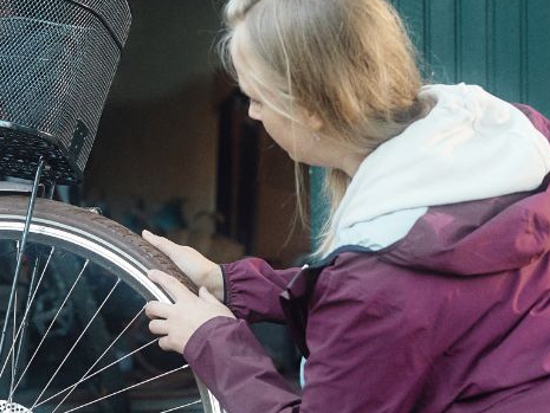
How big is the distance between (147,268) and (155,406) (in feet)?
8.38

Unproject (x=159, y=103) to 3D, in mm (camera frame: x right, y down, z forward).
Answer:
(-748, -664, 7401)

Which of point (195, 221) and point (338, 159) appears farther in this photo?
point (195, 221)

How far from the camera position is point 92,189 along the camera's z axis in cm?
693

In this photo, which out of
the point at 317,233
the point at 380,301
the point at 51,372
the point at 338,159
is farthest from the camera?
the point at 51,372

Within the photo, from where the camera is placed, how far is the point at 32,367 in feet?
16.0

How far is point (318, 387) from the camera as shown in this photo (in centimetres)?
162

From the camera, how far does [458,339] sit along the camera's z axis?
5.21 feet

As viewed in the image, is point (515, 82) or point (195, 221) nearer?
point (515, 82)

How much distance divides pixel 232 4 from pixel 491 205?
52 cm

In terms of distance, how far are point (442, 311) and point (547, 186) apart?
238mm

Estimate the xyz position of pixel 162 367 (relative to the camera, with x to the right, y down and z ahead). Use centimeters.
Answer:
(-56, 80, 568)

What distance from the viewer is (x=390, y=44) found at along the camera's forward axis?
1.74m

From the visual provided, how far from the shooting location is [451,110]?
5.66ft

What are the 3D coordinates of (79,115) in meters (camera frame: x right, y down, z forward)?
(-0.33, -0.15, 1.94)

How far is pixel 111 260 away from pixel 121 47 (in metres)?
0.39

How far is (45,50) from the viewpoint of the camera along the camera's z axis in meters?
1.87

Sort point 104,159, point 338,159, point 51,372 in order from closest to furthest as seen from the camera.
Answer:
point 338,159 → point 51,372 → point 104,159

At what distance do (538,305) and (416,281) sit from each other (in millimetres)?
183

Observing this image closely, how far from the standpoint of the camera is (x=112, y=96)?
22.6 feet

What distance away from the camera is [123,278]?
6.60 ft

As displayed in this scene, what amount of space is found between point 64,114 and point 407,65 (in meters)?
0.57

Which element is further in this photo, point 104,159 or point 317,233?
point 104,159
